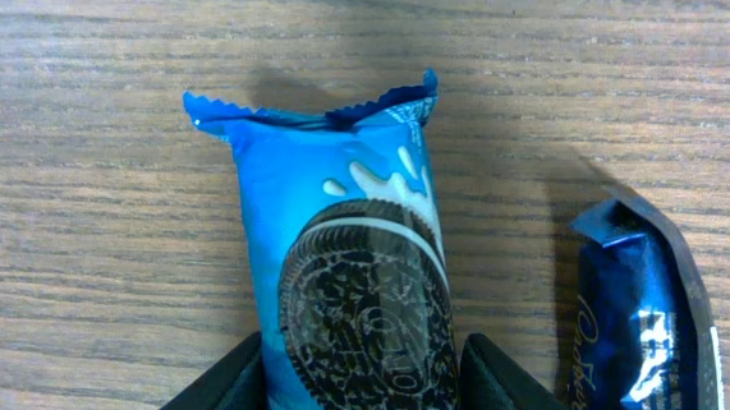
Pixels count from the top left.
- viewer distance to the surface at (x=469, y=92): 12 cm
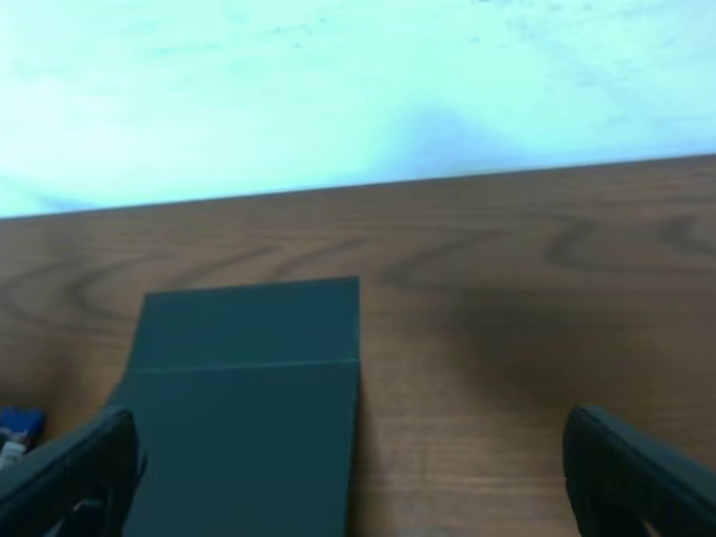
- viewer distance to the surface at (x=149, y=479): 31 cm
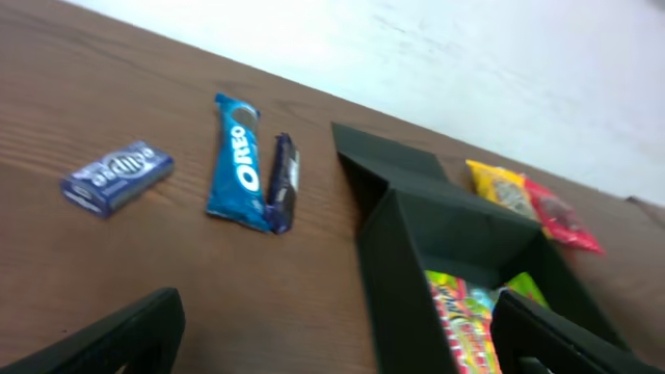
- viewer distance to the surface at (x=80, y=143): 30 cm
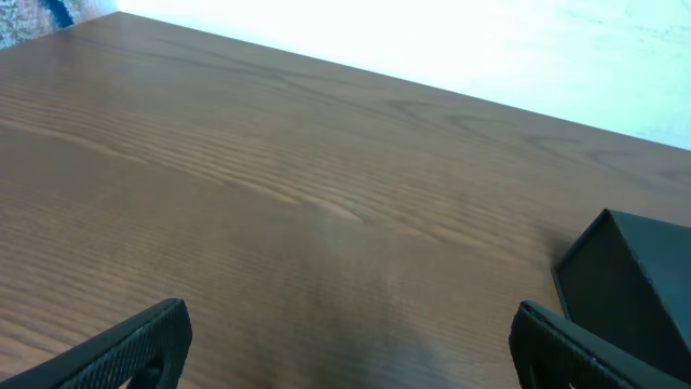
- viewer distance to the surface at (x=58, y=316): 22 cm
